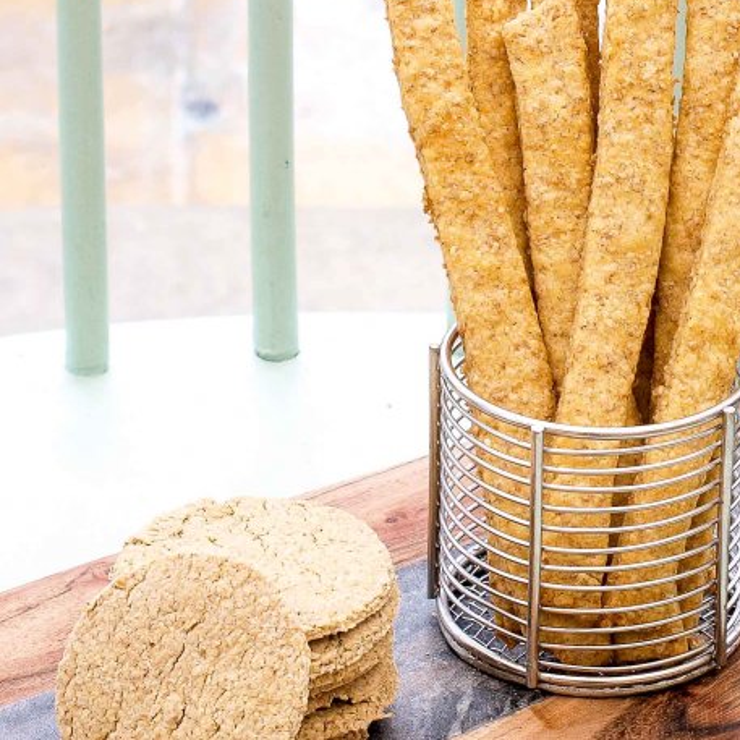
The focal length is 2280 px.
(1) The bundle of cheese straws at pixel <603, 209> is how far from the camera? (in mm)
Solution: 593 millimetres
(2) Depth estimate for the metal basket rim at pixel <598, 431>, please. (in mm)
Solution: 579 millimetres
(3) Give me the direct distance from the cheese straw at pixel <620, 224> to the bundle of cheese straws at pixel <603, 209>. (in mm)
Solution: 6 millimetres
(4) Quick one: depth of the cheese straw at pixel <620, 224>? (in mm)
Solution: 593 millimetres
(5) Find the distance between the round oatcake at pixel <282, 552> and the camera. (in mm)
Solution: 604 millimetres
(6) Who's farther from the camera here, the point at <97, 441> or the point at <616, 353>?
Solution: The point at <97, 441>
